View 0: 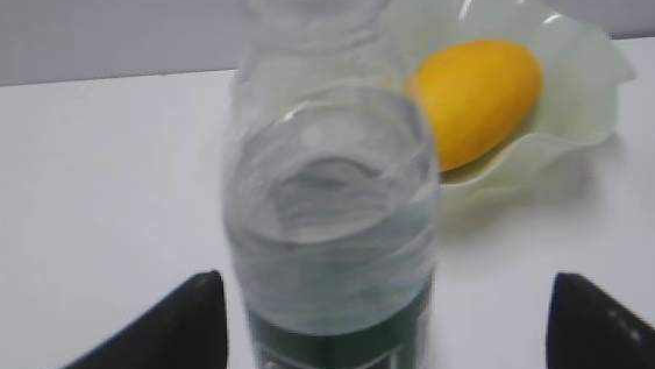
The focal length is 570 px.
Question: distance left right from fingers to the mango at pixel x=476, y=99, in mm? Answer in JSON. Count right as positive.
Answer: {"right_mm": 56}

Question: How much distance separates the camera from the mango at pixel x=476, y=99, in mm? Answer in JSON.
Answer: {"estimate_mm": 339}

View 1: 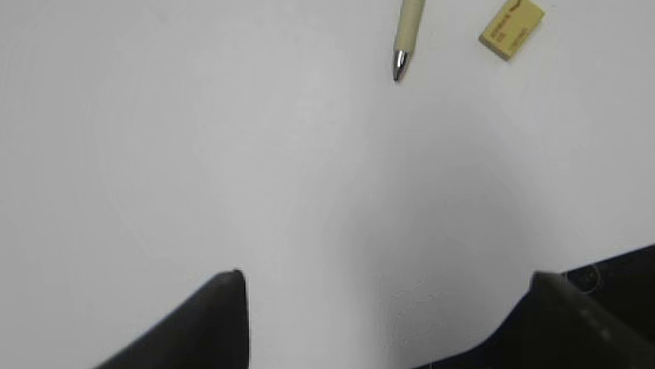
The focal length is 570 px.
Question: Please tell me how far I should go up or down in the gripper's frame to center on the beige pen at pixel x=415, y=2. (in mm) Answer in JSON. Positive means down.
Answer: {"down_mm": -45}

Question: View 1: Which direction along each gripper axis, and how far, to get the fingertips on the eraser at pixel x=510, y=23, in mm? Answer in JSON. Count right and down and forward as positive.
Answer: {"right_mm": 67, "down_mm": -35, "forward_mm": 202}

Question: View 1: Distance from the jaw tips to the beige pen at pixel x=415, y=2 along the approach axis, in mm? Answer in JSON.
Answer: {"estimate_mm": 214}

